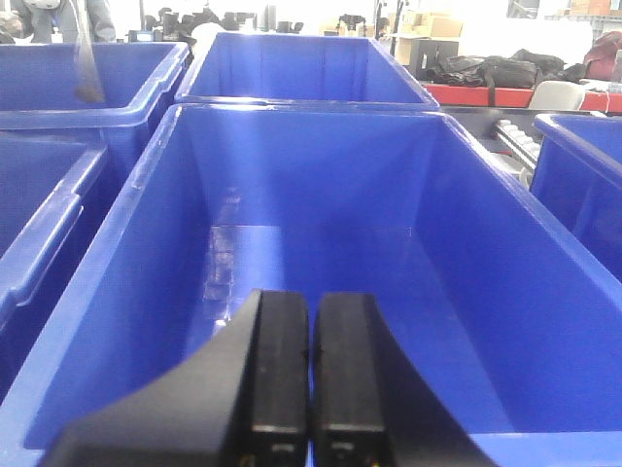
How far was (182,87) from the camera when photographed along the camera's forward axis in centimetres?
65.1

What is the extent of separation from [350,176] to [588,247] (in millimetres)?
282

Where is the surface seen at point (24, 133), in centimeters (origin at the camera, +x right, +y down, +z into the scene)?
(-27.1, -7.7, 47.8)

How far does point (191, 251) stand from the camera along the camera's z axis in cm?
58.5

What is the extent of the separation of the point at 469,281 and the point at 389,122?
221 millimetres

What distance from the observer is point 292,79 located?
1.021 m

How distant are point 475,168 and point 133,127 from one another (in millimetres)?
356

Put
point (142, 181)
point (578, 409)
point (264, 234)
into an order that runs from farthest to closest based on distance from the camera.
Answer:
point (264, 234) → point (142, 181) → point (578, 409)

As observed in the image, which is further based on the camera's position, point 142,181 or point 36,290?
point 142,181

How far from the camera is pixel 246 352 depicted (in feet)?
0.286

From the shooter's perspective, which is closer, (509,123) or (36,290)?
(36,290)

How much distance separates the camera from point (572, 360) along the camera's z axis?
340 millimetres

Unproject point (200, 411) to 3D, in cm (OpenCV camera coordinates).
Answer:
(-1.4, 2.8, 6.7)

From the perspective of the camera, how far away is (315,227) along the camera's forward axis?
66.6 centimetres

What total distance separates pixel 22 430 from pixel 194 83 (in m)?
0.558

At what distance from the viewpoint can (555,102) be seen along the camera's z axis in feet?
7.833

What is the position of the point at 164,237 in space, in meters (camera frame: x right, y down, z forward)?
(-0.129, 0.025, 0.459)

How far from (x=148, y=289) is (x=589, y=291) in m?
0.328

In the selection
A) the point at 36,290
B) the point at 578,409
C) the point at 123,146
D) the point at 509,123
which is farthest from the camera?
the point at 509,123

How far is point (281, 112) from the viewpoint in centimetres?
59.0

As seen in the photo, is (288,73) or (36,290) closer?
(36,290)

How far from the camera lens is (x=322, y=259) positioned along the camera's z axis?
23.83 inches

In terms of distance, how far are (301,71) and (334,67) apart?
0.070 m
